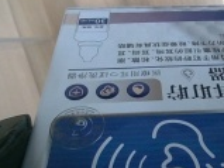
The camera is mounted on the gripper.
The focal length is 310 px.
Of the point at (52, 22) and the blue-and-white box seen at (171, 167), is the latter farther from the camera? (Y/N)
N.
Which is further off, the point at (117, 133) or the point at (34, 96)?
The point at (34, 96).
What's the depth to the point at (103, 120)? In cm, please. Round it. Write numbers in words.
Eight centimetres.
